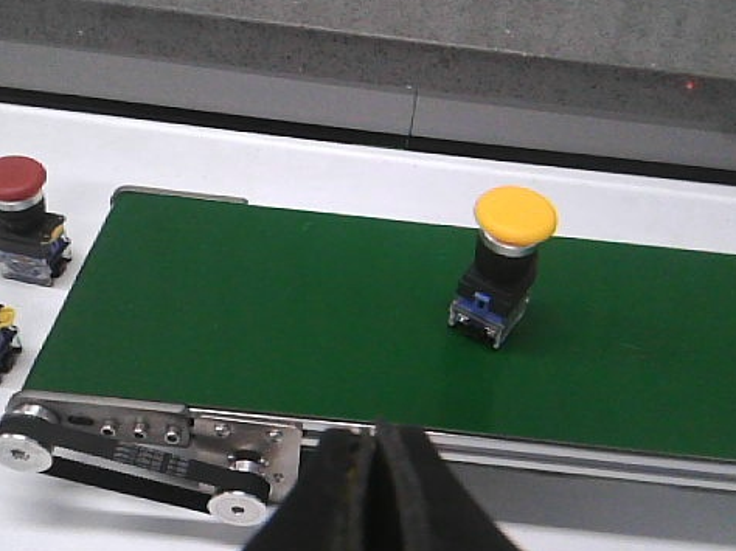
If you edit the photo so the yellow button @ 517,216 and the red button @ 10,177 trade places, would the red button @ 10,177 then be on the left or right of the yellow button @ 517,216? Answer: Right
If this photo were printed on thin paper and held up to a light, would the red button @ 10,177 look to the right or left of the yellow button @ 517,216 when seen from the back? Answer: Right
